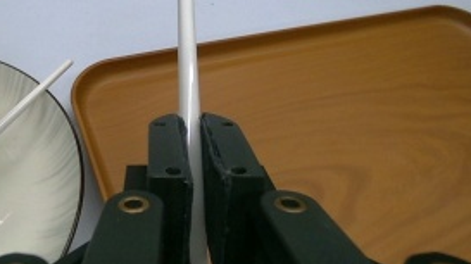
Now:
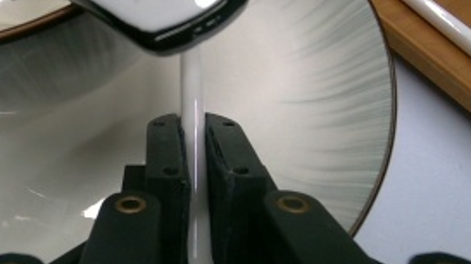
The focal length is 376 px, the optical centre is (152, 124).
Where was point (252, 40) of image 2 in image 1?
[19, 211]
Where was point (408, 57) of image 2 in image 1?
hidden
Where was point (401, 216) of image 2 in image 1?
out of view
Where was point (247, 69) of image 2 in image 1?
[1, 234]
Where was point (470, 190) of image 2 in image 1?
out of view
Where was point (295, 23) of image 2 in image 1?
[51, 209]
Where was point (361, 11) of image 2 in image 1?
[71, 219]
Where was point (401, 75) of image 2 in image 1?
out of view
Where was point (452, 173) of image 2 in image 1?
out of view
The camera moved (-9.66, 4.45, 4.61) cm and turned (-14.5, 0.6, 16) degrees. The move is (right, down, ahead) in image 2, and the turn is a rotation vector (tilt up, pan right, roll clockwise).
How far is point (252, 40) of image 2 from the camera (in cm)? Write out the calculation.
Match in image 1: (19, 211)
Lens distortion: small
Corrected for the turn = (19, 211) rotated by (14.5, -0.6, -16) degrees = (35, 148)
Shift in x = 35 - 252 = -217 px
Pixels from centre = 35 - 152 = -117 px
Depth = (focal length * move right - pixels from centre * move ahead) / shift = (376 * (-9.66) - (-117) * 4.61) / (-217) = (-3632.16 - (-539.37)) / (-217) = -3092.79 / (-217) = 14.3 cm
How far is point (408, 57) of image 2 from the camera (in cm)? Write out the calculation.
Match in image 1: hidden, so can't triangulate
Estimated depth ~ 13.7 cm
